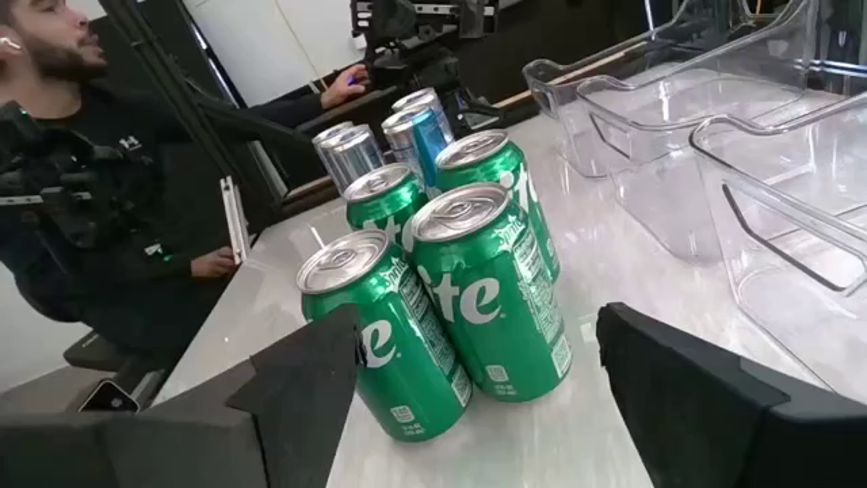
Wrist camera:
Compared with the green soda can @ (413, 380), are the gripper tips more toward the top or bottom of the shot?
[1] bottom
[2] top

2

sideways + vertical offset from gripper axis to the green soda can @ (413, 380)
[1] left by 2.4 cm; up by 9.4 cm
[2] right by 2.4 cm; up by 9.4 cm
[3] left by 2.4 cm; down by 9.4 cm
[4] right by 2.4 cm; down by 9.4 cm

3

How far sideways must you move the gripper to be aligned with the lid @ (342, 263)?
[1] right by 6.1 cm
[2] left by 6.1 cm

2

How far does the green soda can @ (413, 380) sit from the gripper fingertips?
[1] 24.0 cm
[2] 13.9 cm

2

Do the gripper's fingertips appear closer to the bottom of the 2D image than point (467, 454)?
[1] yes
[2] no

2

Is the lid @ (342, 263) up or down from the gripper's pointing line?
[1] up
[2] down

2

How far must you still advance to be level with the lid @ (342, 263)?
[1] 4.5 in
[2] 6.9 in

1

